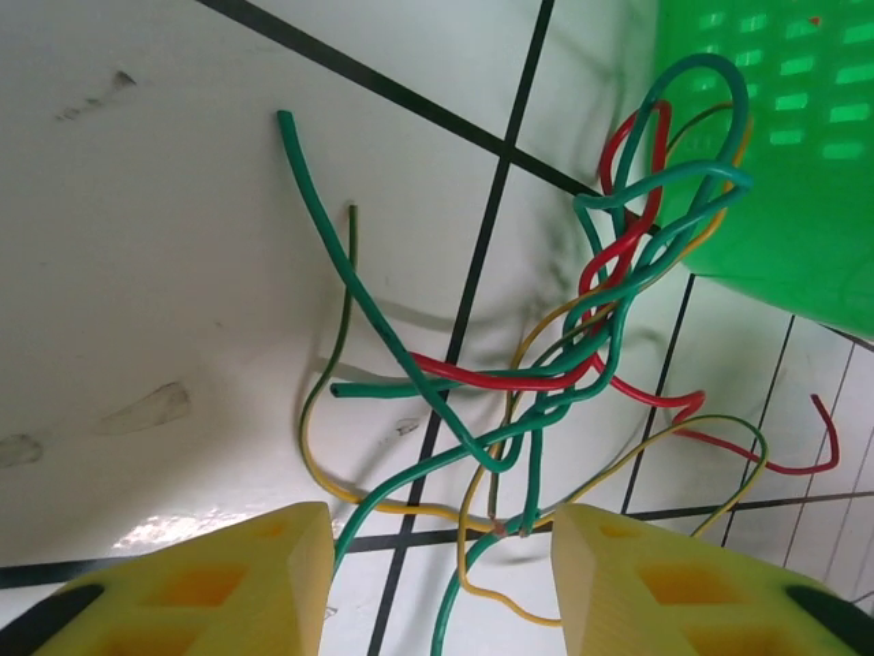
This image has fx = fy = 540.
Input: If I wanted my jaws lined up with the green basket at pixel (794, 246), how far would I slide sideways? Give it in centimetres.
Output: 8.4 right
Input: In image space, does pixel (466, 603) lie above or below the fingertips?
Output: below
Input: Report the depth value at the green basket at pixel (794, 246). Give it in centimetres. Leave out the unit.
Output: 12.7
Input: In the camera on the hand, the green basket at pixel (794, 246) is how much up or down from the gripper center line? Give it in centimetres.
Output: 3.4 up
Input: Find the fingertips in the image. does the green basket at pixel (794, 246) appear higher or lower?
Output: higher
